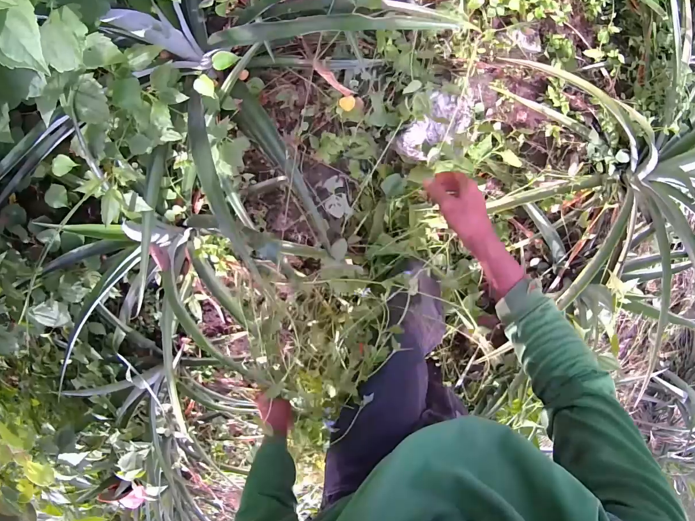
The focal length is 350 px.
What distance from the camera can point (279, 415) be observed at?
0.584 m

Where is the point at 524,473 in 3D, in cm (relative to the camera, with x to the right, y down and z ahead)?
(12.7, 16.3, 20.3)

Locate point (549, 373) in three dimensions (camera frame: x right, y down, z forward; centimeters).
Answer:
(24.7, 14.3, 36.9)

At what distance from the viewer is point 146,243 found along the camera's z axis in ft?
2.054

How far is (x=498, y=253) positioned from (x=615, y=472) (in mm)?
320

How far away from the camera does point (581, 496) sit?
0.153 metres

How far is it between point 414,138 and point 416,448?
0.627 meters

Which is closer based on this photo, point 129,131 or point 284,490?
point 284,490

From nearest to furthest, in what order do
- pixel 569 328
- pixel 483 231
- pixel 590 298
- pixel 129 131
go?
pixel 569 328, pixel 483 231, pixel 129 131, pixel 590 298

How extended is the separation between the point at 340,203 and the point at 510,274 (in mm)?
362

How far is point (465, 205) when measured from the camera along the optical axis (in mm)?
475

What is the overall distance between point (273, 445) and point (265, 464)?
4.0 centimetres

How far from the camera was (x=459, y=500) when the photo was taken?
8.47 inches

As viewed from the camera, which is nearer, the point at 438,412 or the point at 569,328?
the point at 569,328

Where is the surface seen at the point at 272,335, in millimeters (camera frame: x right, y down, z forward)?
(-157, 155, 710)

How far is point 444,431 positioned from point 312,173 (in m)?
0.750

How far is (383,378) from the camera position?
1.849ft

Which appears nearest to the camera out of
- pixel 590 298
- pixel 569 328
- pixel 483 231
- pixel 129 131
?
pixel 569 328

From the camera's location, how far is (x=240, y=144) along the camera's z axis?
0.674 metres

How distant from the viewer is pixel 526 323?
15.55 inches

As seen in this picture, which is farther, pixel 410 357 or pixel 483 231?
pixel 410 357

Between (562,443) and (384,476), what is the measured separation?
205 millimetres

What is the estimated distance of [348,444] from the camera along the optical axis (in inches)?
21.12
